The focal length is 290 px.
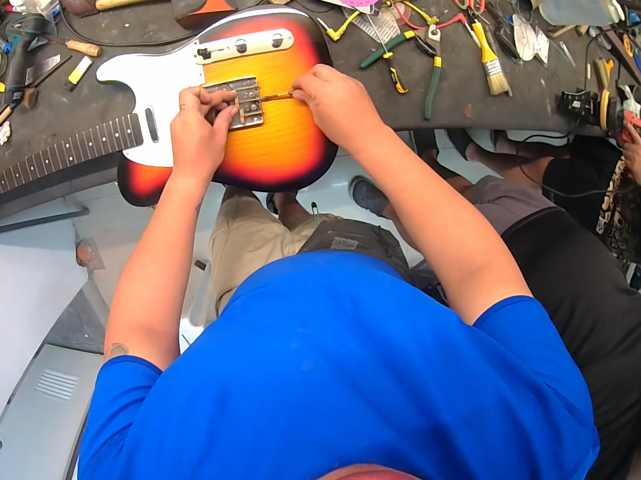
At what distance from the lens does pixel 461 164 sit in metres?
1.363

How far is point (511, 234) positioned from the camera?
1.661ft

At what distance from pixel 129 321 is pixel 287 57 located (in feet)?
1.442

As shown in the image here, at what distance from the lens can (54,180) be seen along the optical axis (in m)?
0.405

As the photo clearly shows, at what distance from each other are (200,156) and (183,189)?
0.164ft

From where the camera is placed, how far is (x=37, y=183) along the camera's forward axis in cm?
39.1

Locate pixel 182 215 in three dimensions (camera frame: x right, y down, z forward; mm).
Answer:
(-182, -32, 355)

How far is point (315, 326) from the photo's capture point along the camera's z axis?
0.273m

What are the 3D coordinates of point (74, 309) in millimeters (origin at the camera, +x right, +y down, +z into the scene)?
(-1391, 427, 1202)

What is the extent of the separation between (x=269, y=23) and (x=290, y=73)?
0.098 metres

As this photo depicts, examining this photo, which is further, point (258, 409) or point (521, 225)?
point (521, 225)

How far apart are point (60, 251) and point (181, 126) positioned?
1400 mm

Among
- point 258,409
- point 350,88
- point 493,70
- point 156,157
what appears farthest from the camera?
point 493,70

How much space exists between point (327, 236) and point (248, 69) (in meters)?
0.320

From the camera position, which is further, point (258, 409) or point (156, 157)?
point (156, 157)

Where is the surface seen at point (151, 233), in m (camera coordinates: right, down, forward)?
(-0.222, -0.007, 0.342)

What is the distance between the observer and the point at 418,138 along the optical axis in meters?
1.271

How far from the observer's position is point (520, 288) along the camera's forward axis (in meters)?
0.286

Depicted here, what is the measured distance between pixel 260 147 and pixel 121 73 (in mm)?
274

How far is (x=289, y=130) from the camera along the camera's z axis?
17.38 inches

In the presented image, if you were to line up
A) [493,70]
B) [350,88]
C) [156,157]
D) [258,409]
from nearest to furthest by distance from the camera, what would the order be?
[258,409]
[350,88]
[156,157]
[493,70]

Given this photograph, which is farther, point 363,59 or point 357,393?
point 363,59

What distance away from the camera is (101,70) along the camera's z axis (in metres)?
0.322
